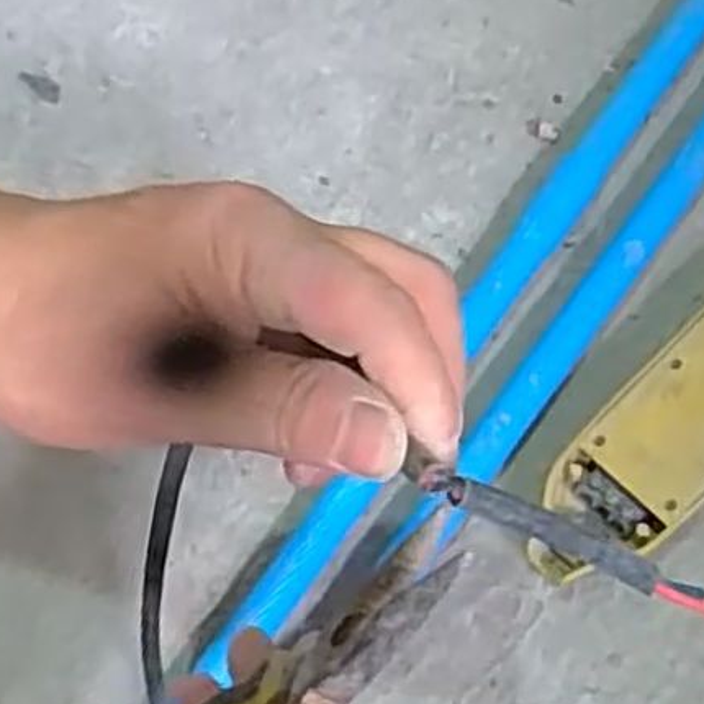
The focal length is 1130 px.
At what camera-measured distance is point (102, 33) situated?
24.88 inches

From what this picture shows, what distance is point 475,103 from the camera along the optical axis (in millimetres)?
593

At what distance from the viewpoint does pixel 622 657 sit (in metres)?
0.479

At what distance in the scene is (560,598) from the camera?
0.493 meters

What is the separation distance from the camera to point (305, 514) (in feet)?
1.719

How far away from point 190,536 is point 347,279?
0.971 ft

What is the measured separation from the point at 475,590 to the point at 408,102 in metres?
0.256

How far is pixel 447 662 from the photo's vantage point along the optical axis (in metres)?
0.491

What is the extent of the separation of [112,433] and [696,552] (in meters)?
0.323

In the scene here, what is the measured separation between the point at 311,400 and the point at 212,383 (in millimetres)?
22

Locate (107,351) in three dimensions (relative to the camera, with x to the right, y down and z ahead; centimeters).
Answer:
(-5.3, 0.0, 25.3)

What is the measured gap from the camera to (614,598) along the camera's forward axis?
48.9cm

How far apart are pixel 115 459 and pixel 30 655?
0.317 feet

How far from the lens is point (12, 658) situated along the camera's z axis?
51.4 centimetres

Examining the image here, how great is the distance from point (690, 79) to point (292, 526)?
30.1 centimetres

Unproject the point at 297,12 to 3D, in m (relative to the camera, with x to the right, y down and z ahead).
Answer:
(-0.027, -0.177, 0.623)

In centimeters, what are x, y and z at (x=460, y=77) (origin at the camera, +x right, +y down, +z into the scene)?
(5.7, -14.0, 59.8)

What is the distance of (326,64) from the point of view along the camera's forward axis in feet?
2.009
